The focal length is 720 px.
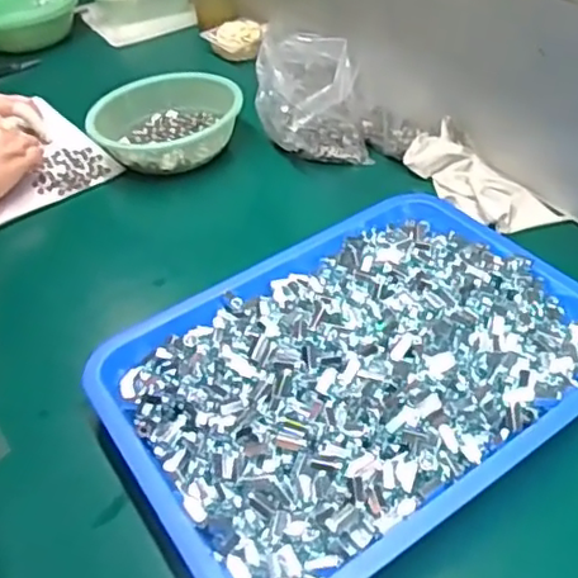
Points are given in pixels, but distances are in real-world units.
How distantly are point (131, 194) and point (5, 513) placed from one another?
43.0cm

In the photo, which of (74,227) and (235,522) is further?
(74,227)

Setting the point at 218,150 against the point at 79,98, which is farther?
the point at 79,98

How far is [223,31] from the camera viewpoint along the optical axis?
3.624 feet

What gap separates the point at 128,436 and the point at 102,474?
0.033 m

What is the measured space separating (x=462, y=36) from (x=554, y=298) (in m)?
0.325

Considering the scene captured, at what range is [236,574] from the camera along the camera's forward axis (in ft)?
1.571

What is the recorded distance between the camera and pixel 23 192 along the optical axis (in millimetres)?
876

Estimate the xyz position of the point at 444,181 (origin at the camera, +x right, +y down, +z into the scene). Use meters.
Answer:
(0.171, -0.118, 0.783)

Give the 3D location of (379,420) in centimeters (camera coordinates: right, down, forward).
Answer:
(6.6, 9.5, 52.6)

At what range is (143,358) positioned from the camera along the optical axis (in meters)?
0.634

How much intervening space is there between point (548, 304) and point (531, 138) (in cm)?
22.0

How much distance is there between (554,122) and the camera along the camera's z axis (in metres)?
0.696

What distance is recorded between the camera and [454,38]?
2.529ft

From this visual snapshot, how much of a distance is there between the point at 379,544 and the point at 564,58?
0.460 metres

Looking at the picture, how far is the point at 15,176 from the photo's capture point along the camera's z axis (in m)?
0.858

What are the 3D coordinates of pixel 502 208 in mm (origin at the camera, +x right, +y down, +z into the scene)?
(218, -82, 722)

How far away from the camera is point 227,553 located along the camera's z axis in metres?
0.487

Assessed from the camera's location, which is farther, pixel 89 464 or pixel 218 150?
pixel 218 150

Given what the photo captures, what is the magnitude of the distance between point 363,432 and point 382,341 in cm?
8.0

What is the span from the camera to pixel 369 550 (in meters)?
0.469

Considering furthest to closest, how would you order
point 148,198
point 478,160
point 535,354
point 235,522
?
point 148,198
point 478,160
point 535,354
point 235,522

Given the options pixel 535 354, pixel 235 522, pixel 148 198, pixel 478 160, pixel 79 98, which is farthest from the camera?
pixel 79 98
